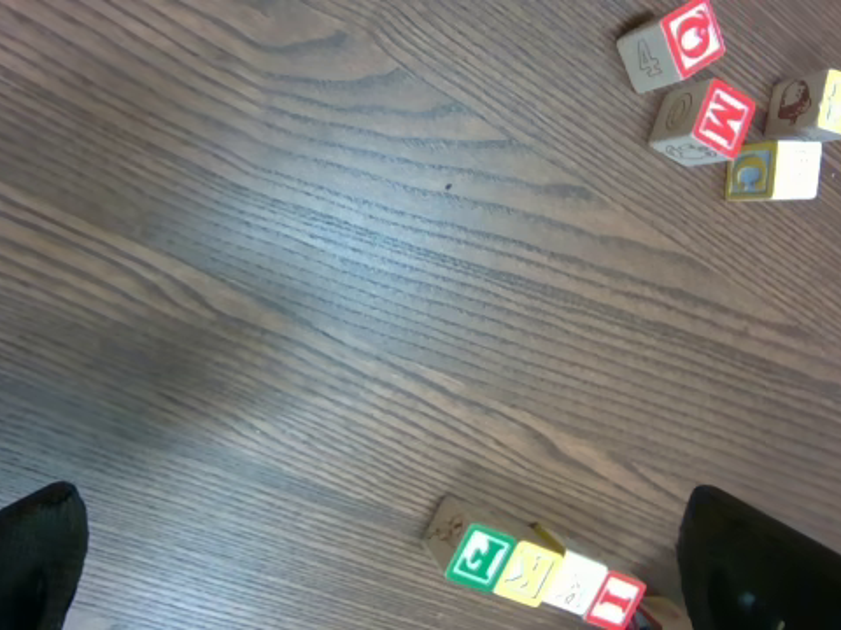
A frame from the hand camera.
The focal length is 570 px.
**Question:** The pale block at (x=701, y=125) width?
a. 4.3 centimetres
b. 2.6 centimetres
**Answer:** a.

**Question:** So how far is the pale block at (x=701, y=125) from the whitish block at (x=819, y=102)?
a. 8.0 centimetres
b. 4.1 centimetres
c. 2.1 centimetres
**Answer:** a.

